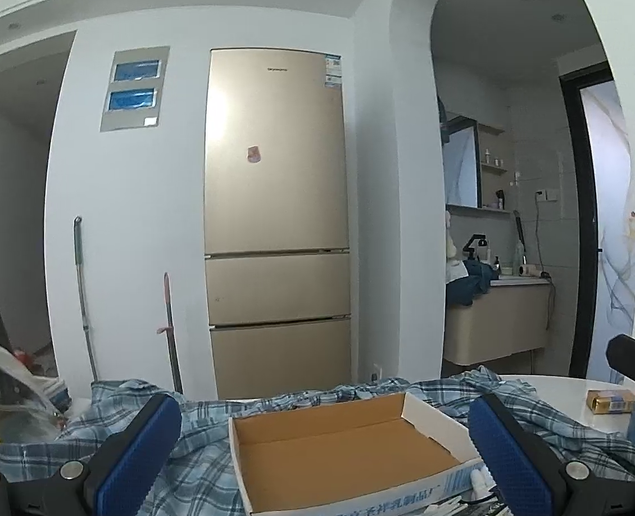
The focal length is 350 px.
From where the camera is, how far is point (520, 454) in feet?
0.211

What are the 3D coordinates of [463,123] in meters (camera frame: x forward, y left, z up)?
(2.042, -0.957, 0.921)

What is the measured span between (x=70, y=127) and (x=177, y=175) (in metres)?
0.726

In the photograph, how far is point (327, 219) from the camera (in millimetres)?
1266

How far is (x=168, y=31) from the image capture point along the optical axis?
5.038 feet

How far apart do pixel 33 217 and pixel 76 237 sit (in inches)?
83.76

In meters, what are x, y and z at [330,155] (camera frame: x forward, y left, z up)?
(1.264, -0.046, 0.388)

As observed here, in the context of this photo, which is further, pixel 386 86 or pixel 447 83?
pixel 447 83

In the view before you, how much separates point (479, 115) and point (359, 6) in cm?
107.4

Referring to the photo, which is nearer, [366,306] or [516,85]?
[366,306]

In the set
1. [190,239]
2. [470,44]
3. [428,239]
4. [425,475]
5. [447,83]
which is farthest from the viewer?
[447,83]

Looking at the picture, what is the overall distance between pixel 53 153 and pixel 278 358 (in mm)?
1599

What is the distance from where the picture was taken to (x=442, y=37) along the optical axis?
1.756m

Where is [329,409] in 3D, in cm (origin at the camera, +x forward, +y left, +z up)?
(40.6, -1.5, -19.0)

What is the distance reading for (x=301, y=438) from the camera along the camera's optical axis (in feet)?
1.276

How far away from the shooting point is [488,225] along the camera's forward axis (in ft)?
6.764

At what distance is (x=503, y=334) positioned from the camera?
157.7cm

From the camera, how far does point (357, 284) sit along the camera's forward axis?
6.138ft

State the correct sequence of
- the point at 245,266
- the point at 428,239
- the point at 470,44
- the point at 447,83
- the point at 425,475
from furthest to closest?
the point at 447,83 → the point at 470,44 → the point at 428,239 → the point at 245,266 → the point at 425,475

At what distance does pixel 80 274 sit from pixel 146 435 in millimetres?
1787

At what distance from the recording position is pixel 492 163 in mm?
2060

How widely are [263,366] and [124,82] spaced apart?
1.630 meters
